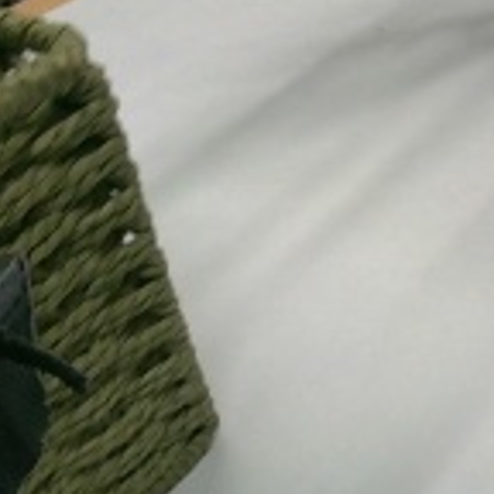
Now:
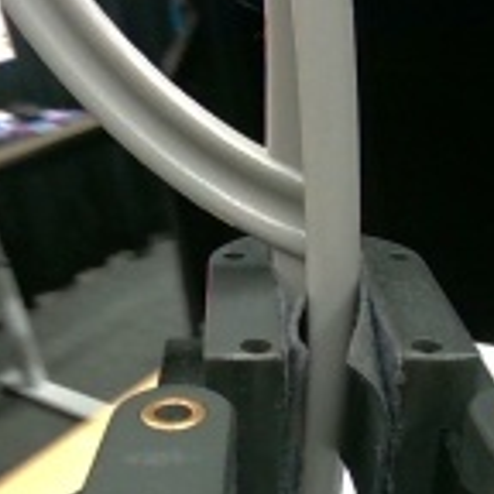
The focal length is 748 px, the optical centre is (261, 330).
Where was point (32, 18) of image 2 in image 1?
out of view
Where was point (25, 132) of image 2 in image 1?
out of view
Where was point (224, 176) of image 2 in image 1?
out of view
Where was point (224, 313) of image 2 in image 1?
moved
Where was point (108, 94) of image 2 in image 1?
out of view
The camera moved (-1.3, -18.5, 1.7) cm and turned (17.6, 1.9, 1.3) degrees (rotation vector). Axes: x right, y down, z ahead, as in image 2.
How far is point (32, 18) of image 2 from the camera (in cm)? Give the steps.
Same point in image 1: out of view, so can't triangulate
Depth ≈ 8.4 cm
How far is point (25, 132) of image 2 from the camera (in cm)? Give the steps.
Same point in image 1: out of view, so can't triangulate
Depth ≈ 147.2 cm
